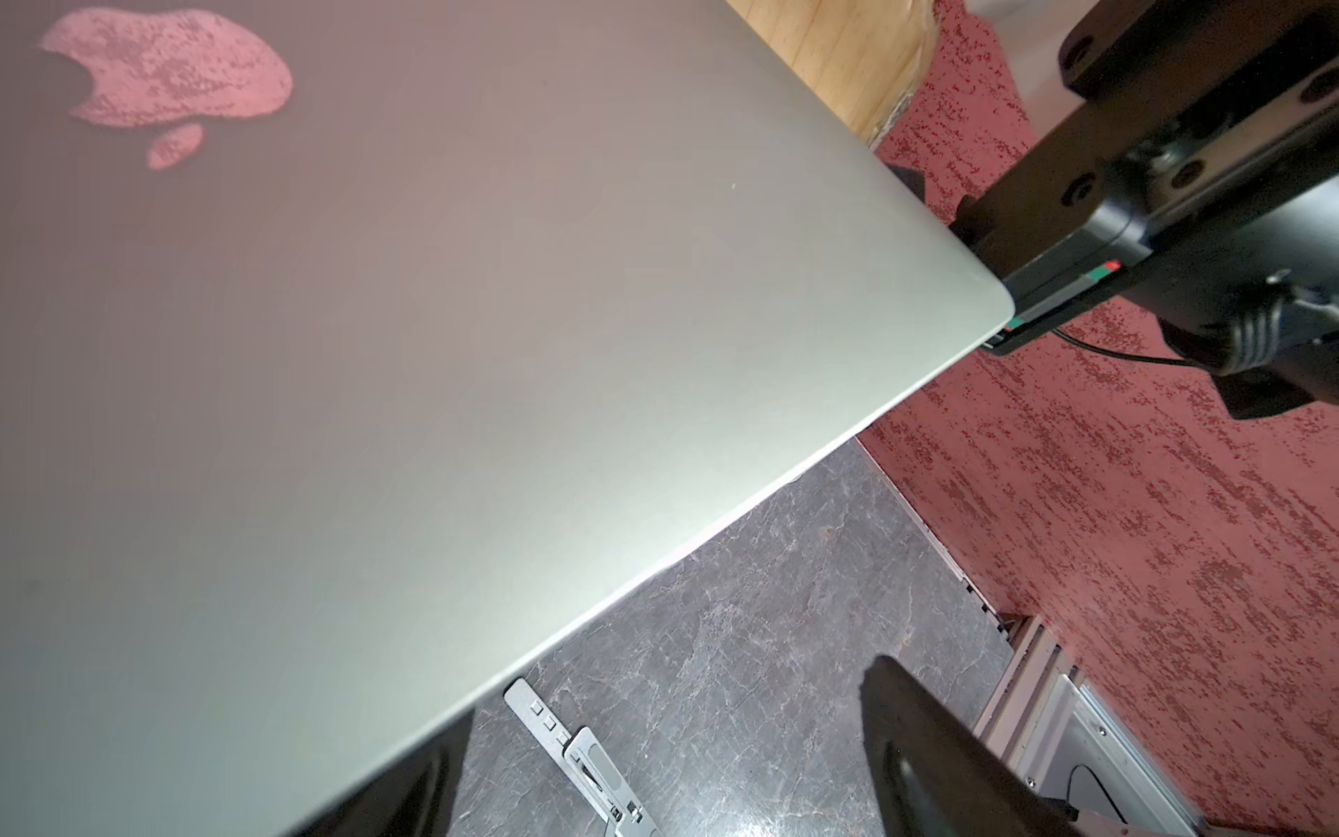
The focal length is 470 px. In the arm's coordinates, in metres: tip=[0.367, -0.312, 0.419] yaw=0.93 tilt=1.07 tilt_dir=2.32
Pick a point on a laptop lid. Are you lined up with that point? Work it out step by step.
Laptop lid: pixel (435, 325)
Where the gripper would land, going straight down: (527, 722)
Offset right in the image ≈ -0.054 m
Offset up in the image ≈ 0.052 m
Image right, in the arm's axes = (cos(yaw), sin(yaw)) = (cos(0.93), sin(0.93)) = (0.598, 0.802)
Image up, in the arm's axes = (-sin(yaw), cos(yaw)) = (-0.802, 0.598)
Move = offset right × image right + offset up × image up = -0.054 × (0.598, 0.802) + 0.052 × (-0.802, 0.598) = (-0.074, -0.012) m
New position = tip + move = (0.367, -0.312) + (-0.074, -0.012) = (0.293, -0.324) m
Length of the move = √((-0.074)² + (-0.012)²) = 0.075 m
Lined up (within 0.02 m)? 0.075 ≥ 0.02, so no
